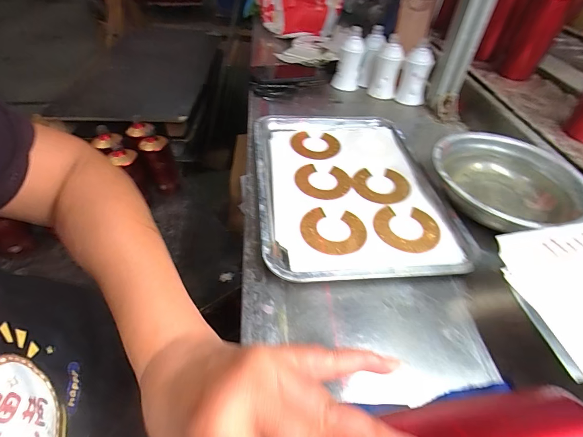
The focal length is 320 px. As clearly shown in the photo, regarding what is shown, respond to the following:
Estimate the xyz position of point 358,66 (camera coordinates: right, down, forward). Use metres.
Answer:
(0.151, -0.341, 0.710)

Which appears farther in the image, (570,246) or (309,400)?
(570,246)

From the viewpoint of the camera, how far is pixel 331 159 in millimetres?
513

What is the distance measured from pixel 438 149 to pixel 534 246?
190 mm

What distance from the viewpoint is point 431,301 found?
34.9 cm

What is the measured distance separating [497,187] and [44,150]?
1.806 ft

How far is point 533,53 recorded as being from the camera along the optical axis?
0.719 metres

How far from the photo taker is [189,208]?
974 mm

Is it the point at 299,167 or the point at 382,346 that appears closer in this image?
the point at 382,346

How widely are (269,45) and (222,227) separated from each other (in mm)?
599

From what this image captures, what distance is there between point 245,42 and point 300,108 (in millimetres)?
847

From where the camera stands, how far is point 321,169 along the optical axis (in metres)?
0.493

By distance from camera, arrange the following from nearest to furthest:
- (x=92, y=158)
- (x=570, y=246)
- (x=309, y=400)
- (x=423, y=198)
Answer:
(x=309, y=400)
(x=92, y=158)
(x=570, y=246)
(x=423, y=198)

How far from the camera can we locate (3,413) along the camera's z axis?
0.169 m

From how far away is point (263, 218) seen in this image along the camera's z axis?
38.7 cm

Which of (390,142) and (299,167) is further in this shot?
(390,142)

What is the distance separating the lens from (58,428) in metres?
0.204

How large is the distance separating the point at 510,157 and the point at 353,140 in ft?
0.796

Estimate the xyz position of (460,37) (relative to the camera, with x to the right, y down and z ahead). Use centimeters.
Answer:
(30.4, -32.8, 57.1)

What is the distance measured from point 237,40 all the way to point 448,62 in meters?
1.087

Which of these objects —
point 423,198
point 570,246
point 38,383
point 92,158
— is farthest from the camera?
point 423,198

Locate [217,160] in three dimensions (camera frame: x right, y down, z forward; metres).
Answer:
(-0.373, -0.294, 1.600)

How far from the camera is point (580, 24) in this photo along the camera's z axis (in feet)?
3.449
